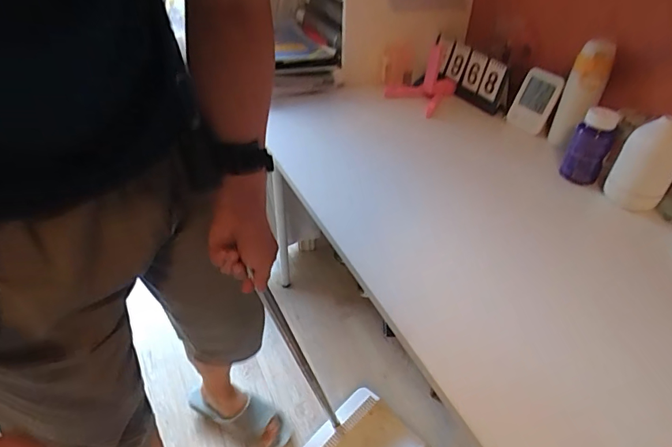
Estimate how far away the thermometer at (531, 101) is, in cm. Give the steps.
Edge pixels: (549, 72), (521, 129)
Physical size ~ 13.8 cm
Size in the image = sqrt((549 - 521)**2 + (129 - 72)**2) = 64 px
Focal length ~ 430 px
Distance from the camera = focal length * physical size / size in the image = 430 * 13.8 / 64 = 92.7 cm
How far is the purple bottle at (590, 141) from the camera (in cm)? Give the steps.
Edge pixels: (607, 108), (573, 183)
Physical size ~ 14.8 cm
Size in the image = sqrt((607 - 573)**2 + (183 - 108)**2) = 82 px
Distance from the camera = focal length * physical size / size in the image = 430 * 14.8 / 82 = 77.6 cm
